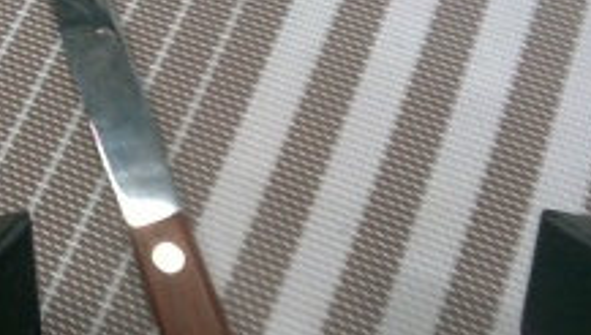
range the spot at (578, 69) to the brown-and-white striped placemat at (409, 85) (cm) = 4.1
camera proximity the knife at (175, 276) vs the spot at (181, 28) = knife at (175, 276)
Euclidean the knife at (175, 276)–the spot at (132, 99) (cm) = 4.4
